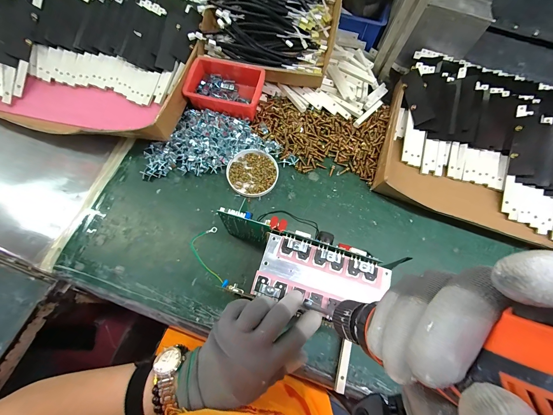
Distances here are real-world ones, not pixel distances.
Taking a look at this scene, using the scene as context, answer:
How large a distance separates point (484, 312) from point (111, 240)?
0.51 meters

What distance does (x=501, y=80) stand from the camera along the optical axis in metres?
0.54

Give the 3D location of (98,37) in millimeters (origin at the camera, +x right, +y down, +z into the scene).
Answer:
(-381, -364, 536)

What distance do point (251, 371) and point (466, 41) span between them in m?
0.73

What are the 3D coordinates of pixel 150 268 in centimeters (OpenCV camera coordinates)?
(-21.7, 10.4, 43.1)

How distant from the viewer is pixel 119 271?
42.3cm

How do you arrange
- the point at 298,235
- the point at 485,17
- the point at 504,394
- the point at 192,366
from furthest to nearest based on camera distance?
the point at 485,17 > the point at 298,235 > the point at 192,366 > the point at 504,394

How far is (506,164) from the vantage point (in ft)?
1.63

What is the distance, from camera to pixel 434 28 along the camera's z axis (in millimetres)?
531

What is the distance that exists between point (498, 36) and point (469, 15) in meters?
0.32

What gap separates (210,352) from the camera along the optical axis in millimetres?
273

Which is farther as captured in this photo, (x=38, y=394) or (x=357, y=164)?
(x=357, y=164)

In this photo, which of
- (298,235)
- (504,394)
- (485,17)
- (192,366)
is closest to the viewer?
(504,394)

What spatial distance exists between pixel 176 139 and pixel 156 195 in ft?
0.38

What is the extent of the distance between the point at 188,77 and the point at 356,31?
0.38m

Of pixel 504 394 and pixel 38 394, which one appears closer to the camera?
pixel 504 394

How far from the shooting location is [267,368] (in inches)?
9.98

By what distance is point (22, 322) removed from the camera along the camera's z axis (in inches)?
15.60

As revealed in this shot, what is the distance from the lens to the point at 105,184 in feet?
1.57

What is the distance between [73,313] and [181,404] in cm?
48.6

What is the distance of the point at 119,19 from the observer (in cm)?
52.7

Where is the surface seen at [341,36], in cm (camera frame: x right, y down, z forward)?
(15.1, -40.0, 58.3)

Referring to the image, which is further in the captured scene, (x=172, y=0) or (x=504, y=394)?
(x=172, y=0)
